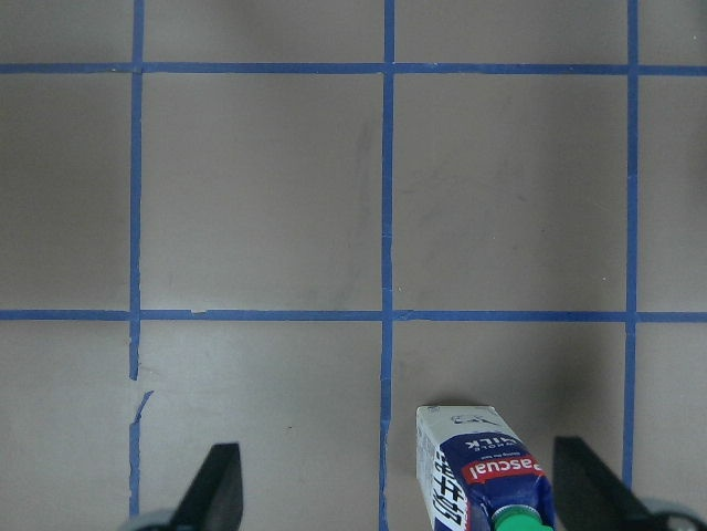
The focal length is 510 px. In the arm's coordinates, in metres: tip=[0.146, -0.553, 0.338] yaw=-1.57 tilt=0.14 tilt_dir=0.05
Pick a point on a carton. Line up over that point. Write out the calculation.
Carton: pixel (486, 470)
Going straight down, the gripper lands at: (372, 340)
Gap right in the image ≈ 0.071 m
Gap up in the image ≈ -0.070 m
Image right, in the arm's axes = (cos(yaw), sin(yaw)) = (cos(-1.57), sin(-1.57)) = (0.001, -1.000)
Image up, in the arm's axes = (-sin(yaw), cos(yaw)) = (1.000, 0.001)
Move = gap right · image right + gap up · image up = 0.071 · (0.001, -1.000) + (-0.070) · (1.000, 0.001) = (-0.070, -0.071) m
Goal = tip + move = (0.146, -0.553) + (-0.070, -0.071) = (0.076, -0.624) m
Distance to move = √((-0.070)² + (-0.071)²) = 0.100 m
Lined up already (within 0.02 m)? 0.100 ≥ 0.02, so no
